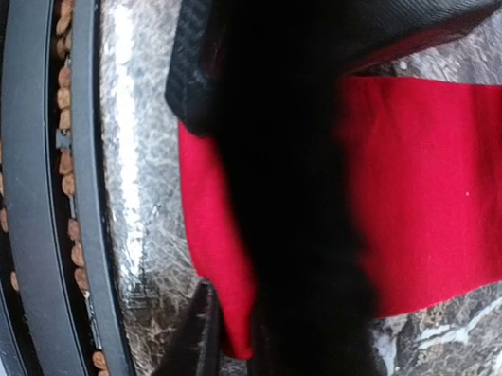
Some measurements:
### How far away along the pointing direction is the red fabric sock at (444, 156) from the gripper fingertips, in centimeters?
3.7

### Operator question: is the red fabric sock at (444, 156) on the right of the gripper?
Yes.

